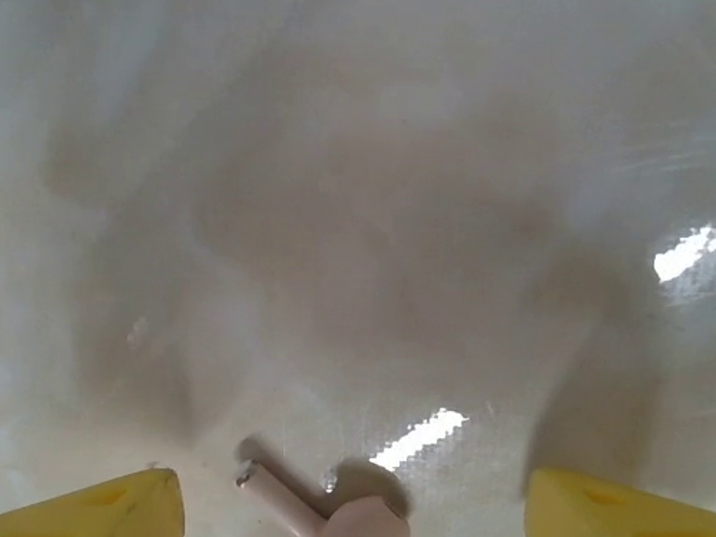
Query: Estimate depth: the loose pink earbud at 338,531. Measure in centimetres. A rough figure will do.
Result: 10cm
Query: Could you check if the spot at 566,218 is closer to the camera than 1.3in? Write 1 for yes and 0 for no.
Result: 0
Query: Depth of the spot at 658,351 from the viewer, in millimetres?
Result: 84mm
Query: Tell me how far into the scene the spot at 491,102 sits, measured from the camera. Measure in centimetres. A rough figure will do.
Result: 8cm
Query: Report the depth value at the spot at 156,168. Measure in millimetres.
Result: 85mm
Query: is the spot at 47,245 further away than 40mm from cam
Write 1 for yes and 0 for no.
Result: 1
